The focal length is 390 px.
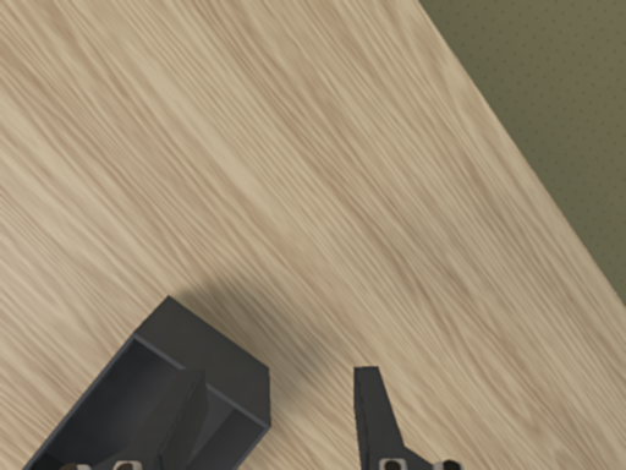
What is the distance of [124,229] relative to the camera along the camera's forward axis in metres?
0.26

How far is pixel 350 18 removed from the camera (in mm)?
266

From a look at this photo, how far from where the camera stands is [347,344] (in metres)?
0.29

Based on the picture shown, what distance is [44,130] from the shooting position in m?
0.25

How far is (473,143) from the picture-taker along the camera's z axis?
286 mm

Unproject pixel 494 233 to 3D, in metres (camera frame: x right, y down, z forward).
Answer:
(0.139, -0.001, 0.296)

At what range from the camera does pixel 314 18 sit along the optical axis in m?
0.26

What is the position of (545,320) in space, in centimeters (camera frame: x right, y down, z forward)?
(18.7, 6.8, 30.9)

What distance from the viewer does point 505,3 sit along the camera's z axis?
913mm

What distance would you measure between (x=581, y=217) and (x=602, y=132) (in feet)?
0.71

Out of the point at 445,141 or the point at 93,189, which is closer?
the point at 93,189

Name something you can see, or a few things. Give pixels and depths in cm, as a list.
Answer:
- bin (147, 383): 27.2 cm

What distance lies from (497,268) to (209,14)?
10.85 inches

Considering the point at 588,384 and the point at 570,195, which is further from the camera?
the point at 570,195

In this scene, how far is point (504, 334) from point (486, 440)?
89mm

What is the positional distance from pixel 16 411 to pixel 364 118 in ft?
1.04

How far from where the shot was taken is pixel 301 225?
0.28 meters

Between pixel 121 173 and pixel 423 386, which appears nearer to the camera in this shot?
pixel 121 173
